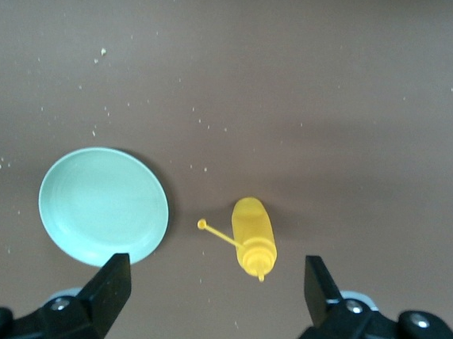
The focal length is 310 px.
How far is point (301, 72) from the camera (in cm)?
45.4
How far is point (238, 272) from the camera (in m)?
0.53
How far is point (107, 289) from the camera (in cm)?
12.4
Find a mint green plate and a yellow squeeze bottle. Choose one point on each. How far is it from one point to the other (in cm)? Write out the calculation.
Mint green plate: pixel (104, 206), depth ≈ 49.4 cm
Yellow squeeze bottle: pixel (253, 236), depth ≈ 36.7 cm
Difference across the image ≈ 23.6 cm
Depth difference = 49.4 − 36.7 = 12.7 cm
Distance = √(difference across the image² + depth difference²) = √(23.6² + 12.7²) = 26.8 cm
